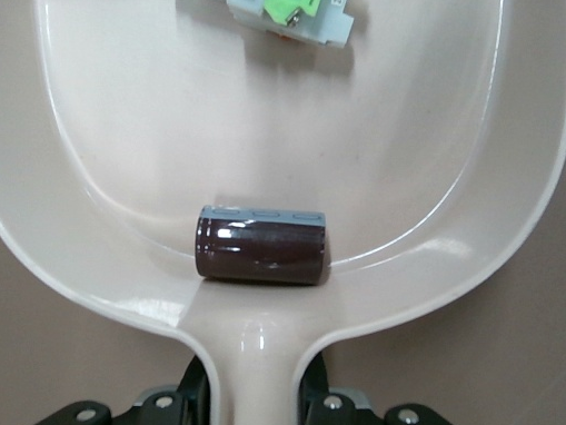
Compute the norm of the vector from point x=129, y=170 to the dark brown block at x=261, y=245. I need it in centimetres. Digits only.
8
Compute the norm of the vector from point x=515, y=382 to point x=95, y=407. I need it in centimetres. Digits only.
20
Compute the norm of the vector from point x=419, y=288 to point x=543, y=119. I need it in centimetres. Digits only.
9
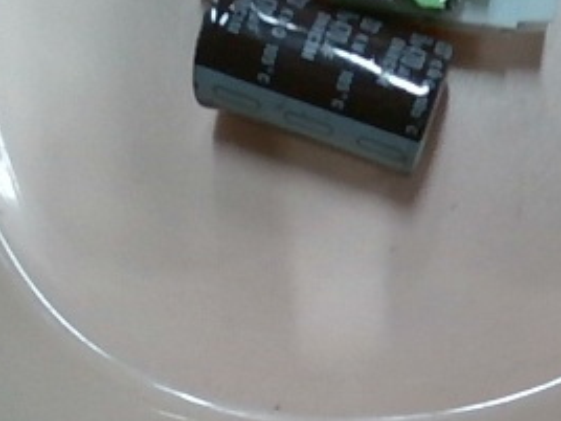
Compute the norm of the vector from the dark brown-black cylinder block at x=321, y=82 to point x=250, y=239. I need it in centimetres. Digits only.
4
Compute the norm of the vector from point x=40, y=114 to point x=135, y=116. I need it in centimetres. Digits only.
2
Compute the norm of the vector from point x=392, y=355 to point x=386, y=114. I need it in centimetres. Digits only.
6
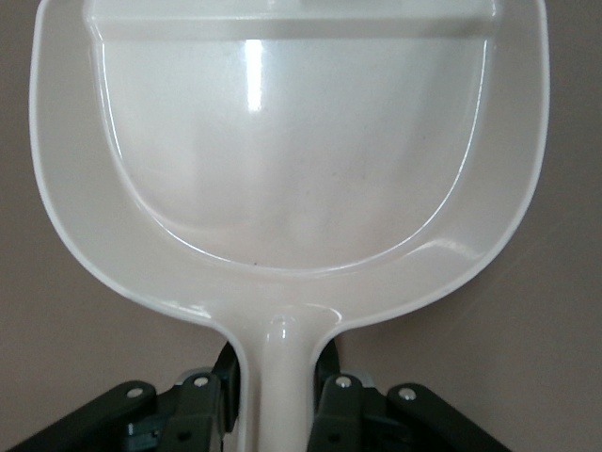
Compute the norm of the vector from the dustpan at x=292, y=188 to point x=548, y=93. I need it in centimetres. Digits only.
13
Compute the norm of the vector from point x=425, y=291 to point x=200, y=85. I need it in centimetres. Digits only.
15
Compute the norm of the vector from point x=531, y=148 to point x=533, y=109. I need it in centimetres. Digits only.
2
